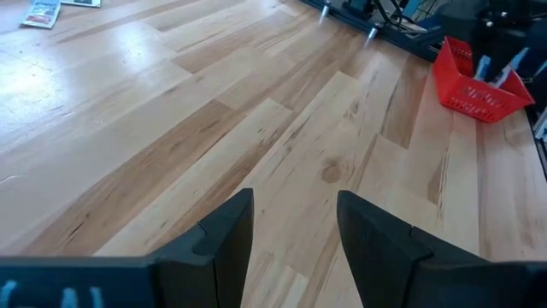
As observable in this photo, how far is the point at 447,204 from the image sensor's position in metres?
0.295

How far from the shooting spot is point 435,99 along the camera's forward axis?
0.448m

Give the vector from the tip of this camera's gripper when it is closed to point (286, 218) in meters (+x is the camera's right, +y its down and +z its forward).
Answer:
(-0.001, 0.033, 0.126)

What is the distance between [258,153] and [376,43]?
0.409 meters

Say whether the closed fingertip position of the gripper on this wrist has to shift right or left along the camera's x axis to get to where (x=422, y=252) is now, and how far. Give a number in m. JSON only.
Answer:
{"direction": "right", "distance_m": 0.023}

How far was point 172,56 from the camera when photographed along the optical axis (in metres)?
0.348

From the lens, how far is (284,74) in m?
0.385

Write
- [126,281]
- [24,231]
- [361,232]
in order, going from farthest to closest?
[24,231], [361,232], [126,281]

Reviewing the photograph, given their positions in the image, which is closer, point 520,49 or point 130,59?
point 130,59

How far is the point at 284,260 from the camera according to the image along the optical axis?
21.1 cm

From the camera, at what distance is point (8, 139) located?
0.721 ft

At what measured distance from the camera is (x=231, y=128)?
0.290 metres

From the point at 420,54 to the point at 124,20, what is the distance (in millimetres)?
526

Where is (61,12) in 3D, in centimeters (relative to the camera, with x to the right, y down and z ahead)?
(-27.5, -18.5, 35.0)

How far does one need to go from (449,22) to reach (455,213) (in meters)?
0.263

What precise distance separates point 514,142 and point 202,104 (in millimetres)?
465

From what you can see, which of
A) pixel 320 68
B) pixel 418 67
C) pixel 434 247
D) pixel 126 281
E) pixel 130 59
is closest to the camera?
pixel 126 281

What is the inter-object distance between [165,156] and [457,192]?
0.314 metres

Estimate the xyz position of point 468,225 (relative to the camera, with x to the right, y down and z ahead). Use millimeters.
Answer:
(199, 71, 282)

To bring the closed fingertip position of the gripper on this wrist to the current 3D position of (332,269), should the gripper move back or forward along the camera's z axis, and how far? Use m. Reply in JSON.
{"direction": "forward", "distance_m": 0.106}

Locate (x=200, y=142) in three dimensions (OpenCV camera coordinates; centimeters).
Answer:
(-7.3, -1.4, 26.7)

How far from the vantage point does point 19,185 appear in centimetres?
19.9

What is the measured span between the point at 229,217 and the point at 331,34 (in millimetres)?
516

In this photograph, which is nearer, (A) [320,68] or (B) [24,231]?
(B) [24,231]

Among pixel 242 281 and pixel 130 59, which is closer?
pixel 242 281

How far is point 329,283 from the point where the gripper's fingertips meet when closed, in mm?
127

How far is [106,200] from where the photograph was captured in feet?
0.680
